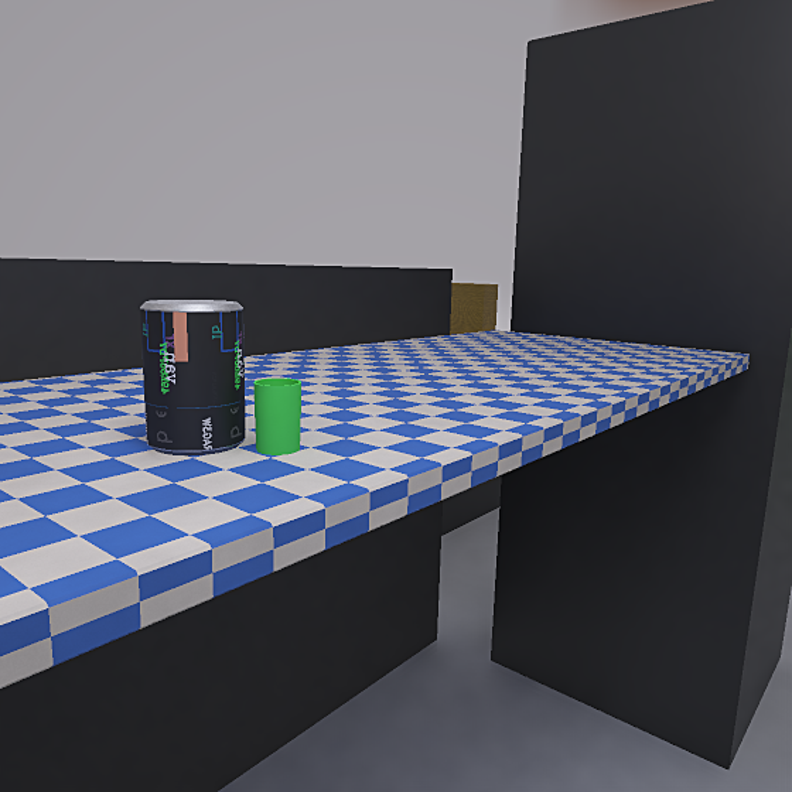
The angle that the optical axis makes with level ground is 11 degrees.
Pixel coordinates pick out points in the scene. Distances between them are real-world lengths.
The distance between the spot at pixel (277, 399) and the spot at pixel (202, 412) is 5.4 cm.
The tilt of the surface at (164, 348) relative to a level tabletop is 90 degrees.
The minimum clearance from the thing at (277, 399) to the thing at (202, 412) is 1.1 cm.
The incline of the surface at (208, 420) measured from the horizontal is 90 degrees.
